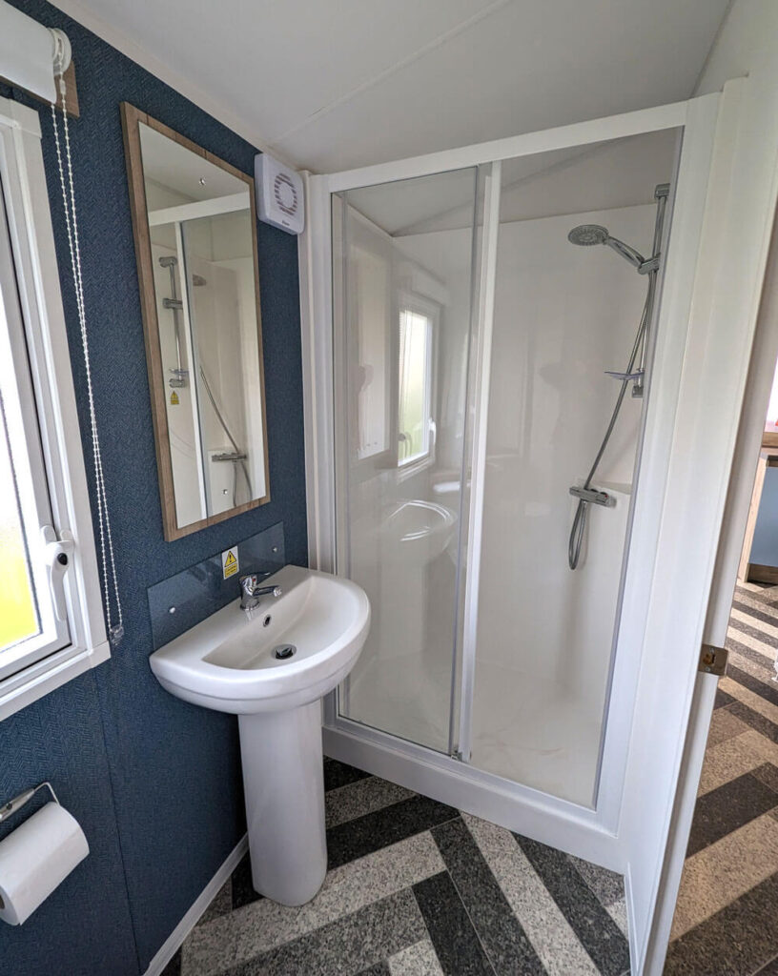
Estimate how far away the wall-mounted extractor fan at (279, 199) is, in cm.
149.8
